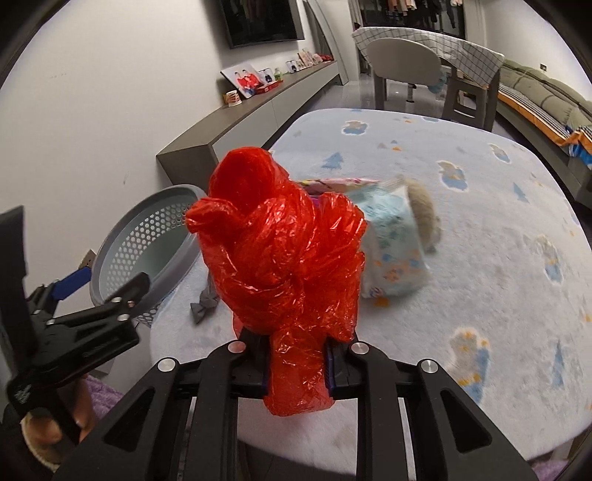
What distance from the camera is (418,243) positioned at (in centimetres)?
16.7

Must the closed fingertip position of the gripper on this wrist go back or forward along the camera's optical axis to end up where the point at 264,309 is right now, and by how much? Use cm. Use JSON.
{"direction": "back", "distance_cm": 5.3}

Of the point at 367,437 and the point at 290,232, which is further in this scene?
the point at 290,232

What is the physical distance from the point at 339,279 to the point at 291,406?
2.33 inches

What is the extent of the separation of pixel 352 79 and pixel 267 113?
2715mm

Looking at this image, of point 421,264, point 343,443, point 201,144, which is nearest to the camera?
point 343,443

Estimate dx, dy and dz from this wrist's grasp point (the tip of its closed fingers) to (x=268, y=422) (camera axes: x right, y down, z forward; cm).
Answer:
(-2.5, 10.3, 1.9)

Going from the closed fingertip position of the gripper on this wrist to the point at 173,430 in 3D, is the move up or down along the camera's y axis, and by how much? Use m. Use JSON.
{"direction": "down", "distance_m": 0.018}

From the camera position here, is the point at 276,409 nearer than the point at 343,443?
Yes

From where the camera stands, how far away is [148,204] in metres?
0.386

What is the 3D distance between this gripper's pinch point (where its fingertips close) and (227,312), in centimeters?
11.8

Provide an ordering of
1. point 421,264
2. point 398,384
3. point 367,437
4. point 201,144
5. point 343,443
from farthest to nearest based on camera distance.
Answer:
point 201,144 > point 421,264 > point 343,443 > point 398,384 > point 367,437

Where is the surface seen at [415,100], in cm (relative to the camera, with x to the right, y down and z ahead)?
(135.4, -175.0, 191.3)

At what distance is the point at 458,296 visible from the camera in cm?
18.2

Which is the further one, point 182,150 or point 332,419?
point 182,150

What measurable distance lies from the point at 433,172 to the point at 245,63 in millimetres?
1420

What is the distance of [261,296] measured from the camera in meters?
0.074

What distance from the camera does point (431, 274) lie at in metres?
0.204

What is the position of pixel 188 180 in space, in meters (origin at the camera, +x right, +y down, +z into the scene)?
(-0.459, -0.303, 0.846)

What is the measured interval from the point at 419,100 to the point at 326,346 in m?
2.918

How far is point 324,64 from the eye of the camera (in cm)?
184.0

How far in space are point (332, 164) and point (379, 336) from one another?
10.81 inches

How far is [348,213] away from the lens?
0.085 m

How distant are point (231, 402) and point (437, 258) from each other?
237mm

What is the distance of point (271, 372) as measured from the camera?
78mm

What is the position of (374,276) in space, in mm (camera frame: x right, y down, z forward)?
(65, 20, 182)

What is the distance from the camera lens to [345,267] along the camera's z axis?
81 millimetres
